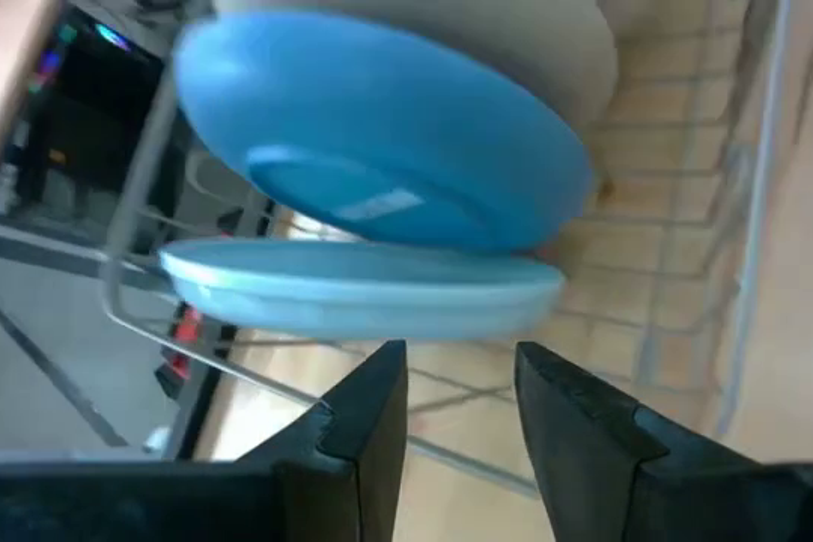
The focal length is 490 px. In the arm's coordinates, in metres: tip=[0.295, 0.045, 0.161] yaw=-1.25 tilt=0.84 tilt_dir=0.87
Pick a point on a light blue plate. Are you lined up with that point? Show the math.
Light blue plate: at (328, 291)
Spot straight below the gripper: (611, 409)
Offset right in the picture ≈ -0.051 m
Offset up in the picture ≈ 0.027 m
Picture right, in the arm's axes = (cos(yaw), sin(yaw)) = (cos(-1.25), sin(-1.25)) = (0.315, -0.949)
Picture up, in the arm's axes = (-sin(yaw), cos(yaw)) = (0.949, 0.315)
Move = offset right * picture right + offset up * picture up = -0.051 * (0.315, -0.949) + 0.027 * (0.949, 0.315) = (0.010, 0.057) m
New position = tip + move = (0.295, 0.045) + (0.010, 0.057) = (0.305, 0.102) m
Length of the move = sqrt(0.010^2 + 0.057^2) = 0.058 m
Lined up (within 0.02 m)? 0.058 >= 0.02, so no
